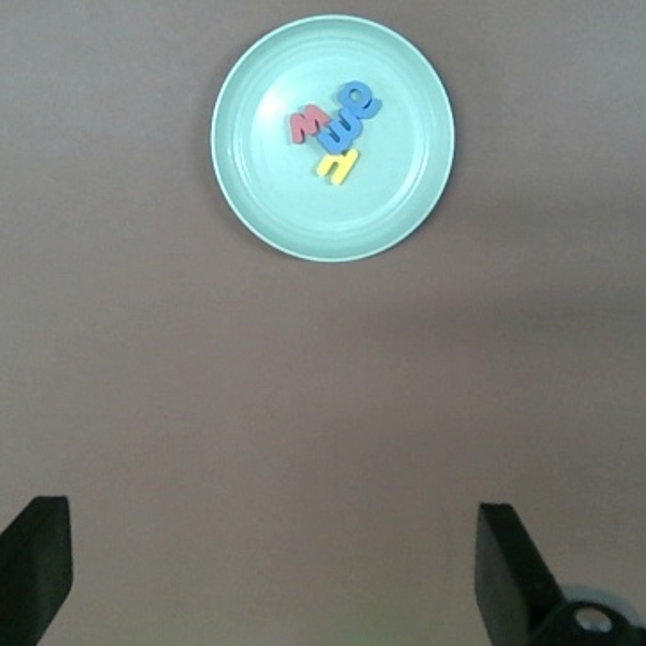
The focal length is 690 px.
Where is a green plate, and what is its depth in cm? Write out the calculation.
Pixel: (278, 191)
Edge pixels: (332, 16), (332, 262)
Apparent size = 262 − 16 = 246 px
Physical size ≈ 20.0 cm
Depth = focal length × physical size / apparent size = 690 × 20.0 / 246 = 56.1 cm
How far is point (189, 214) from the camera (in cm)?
60.2
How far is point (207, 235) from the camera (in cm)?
60.7
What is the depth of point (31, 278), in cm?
61.2
